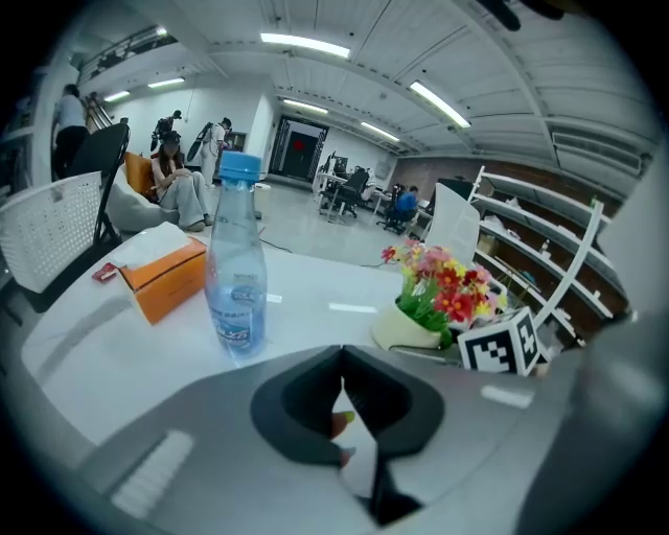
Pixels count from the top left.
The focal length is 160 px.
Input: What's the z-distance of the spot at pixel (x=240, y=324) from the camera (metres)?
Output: Approx. 0.14 m.
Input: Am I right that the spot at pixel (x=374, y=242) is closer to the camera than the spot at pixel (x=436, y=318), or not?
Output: No.
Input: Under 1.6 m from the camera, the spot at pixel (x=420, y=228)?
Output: No.
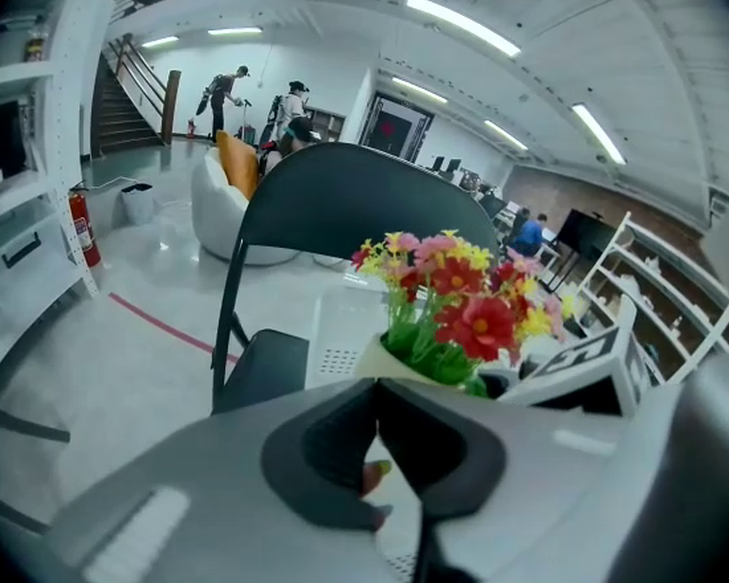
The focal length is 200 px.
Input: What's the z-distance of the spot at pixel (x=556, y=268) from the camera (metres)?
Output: Approx. 3.02 m.
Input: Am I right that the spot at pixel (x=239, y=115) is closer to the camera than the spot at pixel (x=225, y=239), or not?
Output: No.
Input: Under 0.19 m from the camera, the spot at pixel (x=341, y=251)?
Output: No.
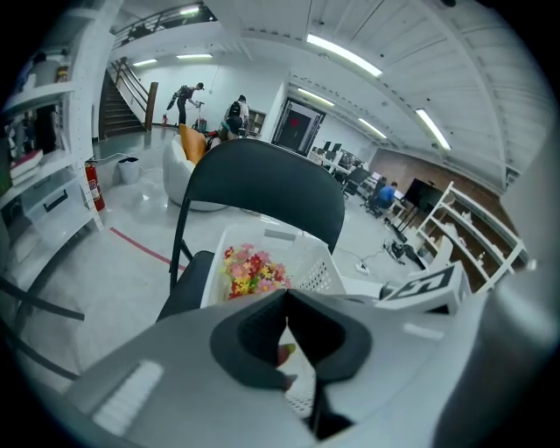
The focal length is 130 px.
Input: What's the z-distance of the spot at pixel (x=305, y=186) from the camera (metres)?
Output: Approx. 0.34 m.
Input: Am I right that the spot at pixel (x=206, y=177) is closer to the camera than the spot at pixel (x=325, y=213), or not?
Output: Yes.
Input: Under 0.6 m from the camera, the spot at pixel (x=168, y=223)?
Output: No.
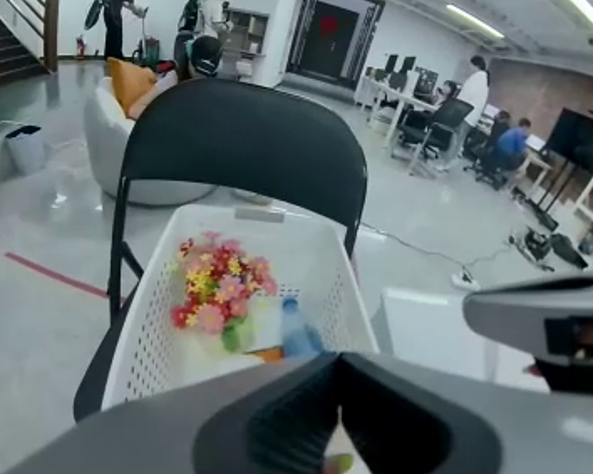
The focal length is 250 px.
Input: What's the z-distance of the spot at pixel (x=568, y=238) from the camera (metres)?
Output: Approx. 2.06 m.
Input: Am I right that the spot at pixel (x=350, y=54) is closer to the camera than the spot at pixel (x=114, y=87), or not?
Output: No.
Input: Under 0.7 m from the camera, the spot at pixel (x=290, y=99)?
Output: Yes.
